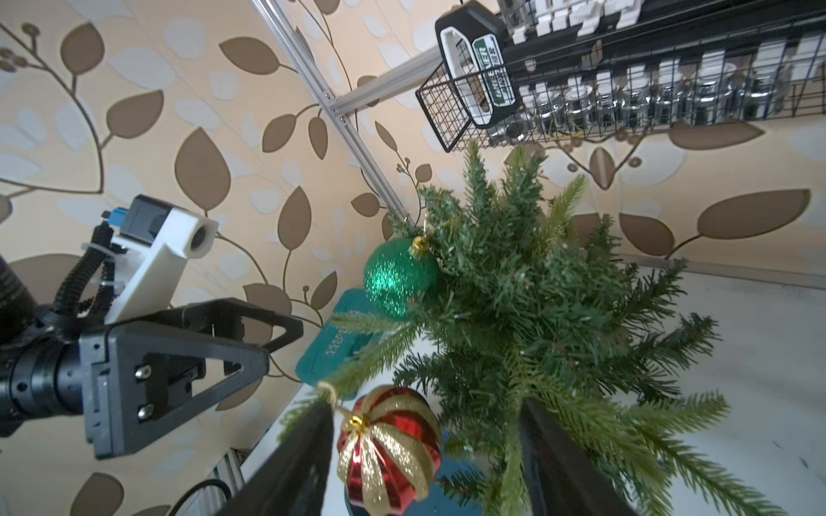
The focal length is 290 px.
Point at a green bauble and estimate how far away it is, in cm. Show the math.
Position in the image: (400, 269)
Endpoints: (372, 302), (426, 249)
Span in the image = √((426 − 372)² + (302 − 249)²) = 76 px
Actual span ≈ 5.1 cm
Depth = focal length × actual span ÷ span in the image = 290 × 5.1 ÷ 76 = 19.5 cm
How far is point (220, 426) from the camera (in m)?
0.701
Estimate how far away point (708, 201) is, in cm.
41.0
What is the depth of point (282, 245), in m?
0.749
